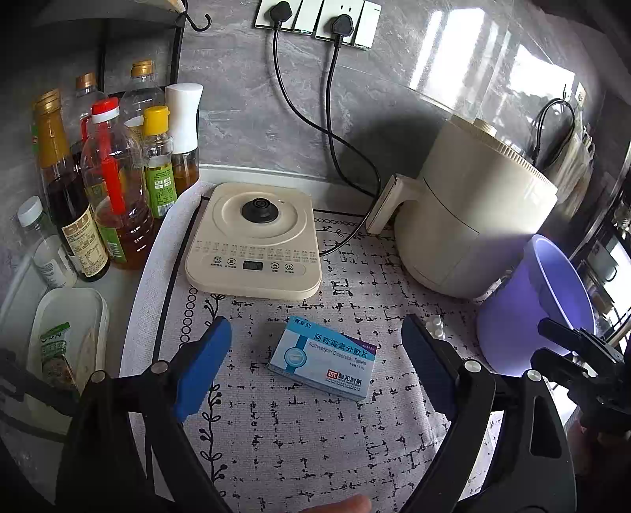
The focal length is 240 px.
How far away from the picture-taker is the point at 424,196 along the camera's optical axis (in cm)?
33.3

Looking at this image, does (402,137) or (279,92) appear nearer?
(279,92)

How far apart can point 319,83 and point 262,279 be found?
0.307 meters

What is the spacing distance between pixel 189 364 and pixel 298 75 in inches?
15.30

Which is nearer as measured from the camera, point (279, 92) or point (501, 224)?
point (501, 224)

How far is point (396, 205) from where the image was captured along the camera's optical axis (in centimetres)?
36.0

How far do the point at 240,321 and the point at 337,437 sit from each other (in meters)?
0.167

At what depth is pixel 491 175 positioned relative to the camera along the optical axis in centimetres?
22.5

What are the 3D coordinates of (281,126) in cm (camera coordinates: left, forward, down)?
(5.5, 36.2, -21.0)

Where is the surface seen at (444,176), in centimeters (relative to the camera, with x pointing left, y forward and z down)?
(-18.2, 29.4, -10.8)

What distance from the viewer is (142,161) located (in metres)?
0.218

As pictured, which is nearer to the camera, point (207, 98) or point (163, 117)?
point (163, 117)

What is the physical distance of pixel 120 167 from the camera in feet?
0.597

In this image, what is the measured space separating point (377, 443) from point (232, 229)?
323 millimetres

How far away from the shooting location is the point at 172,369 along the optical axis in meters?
0.069

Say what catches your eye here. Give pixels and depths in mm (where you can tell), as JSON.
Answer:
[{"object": "white wall sockets", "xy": [315, 15]}, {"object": "cream cylindrical air fryer", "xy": [469, 220], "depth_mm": 271}, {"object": "white patterned cloth mat", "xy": [315, 425], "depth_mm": 197}, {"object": "blue-and-white cardboard medicine box", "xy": [322, 358], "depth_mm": 230}]

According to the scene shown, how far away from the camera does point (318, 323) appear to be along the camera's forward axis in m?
0.286

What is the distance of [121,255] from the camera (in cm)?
23.9
